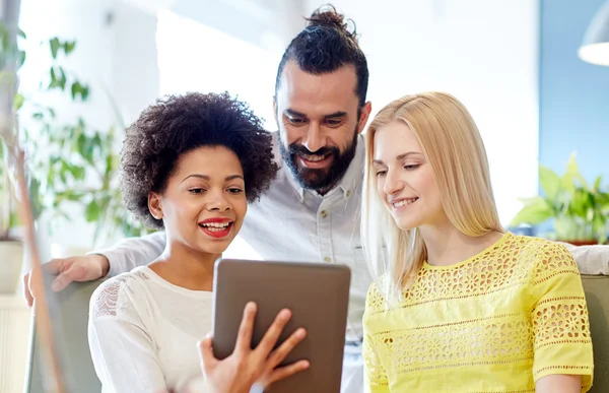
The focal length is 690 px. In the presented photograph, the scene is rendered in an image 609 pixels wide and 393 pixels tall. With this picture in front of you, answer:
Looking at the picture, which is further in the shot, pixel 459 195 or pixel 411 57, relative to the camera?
pixel 411 57

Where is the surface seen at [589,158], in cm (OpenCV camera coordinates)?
(161, -21, 390)

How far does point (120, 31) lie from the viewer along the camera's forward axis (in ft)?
11.8

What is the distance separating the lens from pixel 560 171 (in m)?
4.01

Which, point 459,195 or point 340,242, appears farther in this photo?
point 340,242

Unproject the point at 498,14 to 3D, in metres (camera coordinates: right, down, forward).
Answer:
(1.18, -1.10, 4.18)

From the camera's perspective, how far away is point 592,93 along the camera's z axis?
3891 millimetres

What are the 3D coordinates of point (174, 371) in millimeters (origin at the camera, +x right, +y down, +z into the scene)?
(-242, 324, 1280)

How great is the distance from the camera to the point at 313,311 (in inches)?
42.3

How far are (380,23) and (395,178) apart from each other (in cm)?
346

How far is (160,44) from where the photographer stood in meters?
3.78

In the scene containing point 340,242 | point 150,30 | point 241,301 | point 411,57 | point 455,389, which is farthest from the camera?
point 411,57

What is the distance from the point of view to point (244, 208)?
4.61ft

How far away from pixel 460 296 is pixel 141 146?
0.72 meters

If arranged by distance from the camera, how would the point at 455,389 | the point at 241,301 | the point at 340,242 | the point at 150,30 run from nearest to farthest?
the point at 241,301
the point at 455,389
the point at 340,242
the point at 150,30

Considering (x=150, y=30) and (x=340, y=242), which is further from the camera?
(x=150, y=30)

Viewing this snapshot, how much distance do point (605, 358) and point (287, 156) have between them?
0.98 metres

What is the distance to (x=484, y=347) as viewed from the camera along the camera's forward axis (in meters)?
1.31

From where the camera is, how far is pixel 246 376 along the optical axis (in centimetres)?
107

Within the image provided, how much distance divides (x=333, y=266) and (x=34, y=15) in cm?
273

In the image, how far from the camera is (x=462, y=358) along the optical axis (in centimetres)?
134

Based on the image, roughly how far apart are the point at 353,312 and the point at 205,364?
923mm

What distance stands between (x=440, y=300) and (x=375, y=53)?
350 centimetres
